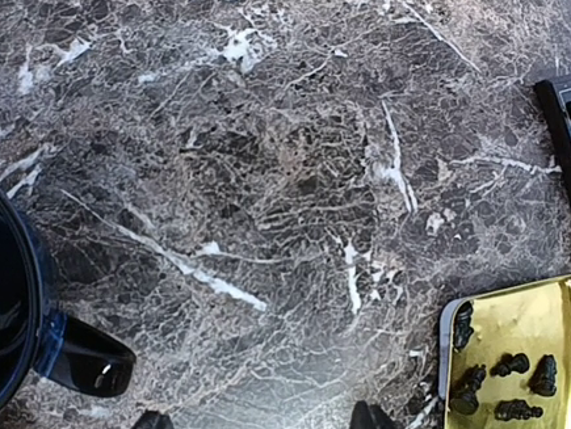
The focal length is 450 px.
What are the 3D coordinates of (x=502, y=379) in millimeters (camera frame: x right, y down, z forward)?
(159, 121, 290)

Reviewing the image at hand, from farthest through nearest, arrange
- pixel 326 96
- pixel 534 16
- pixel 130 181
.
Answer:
1. pixel 534 16
2. pixel 326 96
3. pixel 130 181

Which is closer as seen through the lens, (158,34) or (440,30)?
(158,34)

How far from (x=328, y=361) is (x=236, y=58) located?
0.572 feet

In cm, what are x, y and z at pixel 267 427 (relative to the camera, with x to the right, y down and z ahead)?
(-0.8, 11.3, 22.2)

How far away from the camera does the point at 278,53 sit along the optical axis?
24.8 cm

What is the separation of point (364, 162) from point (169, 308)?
0.138m

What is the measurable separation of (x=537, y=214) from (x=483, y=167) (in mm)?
72

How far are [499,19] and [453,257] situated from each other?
0.714ft

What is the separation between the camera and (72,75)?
0.201 m

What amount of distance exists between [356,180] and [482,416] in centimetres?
19.3

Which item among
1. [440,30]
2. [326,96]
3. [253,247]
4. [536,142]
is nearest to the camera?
[253,247]

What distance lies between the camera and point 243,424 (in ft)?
0.713

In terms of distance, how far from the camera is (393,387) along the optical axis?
0.834 feet

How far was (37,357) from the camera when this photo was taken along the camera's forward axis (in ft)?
0.382

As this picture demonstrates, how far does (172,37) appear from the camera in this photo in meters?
0.224

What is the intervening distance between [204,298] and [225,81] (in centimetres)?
11.4

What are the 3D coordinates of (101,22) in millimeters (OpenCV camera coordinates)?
(-96, -101, 209)

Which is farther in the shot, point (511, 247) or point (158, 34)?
point (511, 247)

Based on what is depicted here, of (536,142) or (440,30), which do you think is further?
(536,142)

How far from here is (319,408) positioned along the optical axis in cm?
23.5

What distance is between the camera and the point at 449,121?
0.294 metres

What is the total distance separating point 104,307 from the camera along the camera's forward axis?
198 mm
